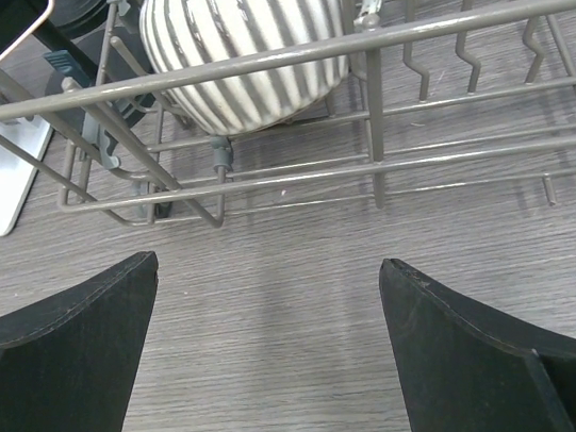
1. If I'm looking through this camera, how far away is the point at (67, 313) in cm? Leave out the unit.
9
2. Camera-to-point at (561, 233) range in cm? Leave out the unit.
22
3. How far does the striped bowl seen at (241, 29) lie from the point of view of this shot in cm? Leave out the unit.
16
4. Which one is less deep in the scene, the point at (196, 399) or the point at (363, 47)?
point at (363, 47)
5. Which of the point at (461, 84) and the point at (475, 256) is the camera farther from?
point at (461, 84)
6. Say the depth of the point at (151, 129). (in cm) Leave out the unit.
33
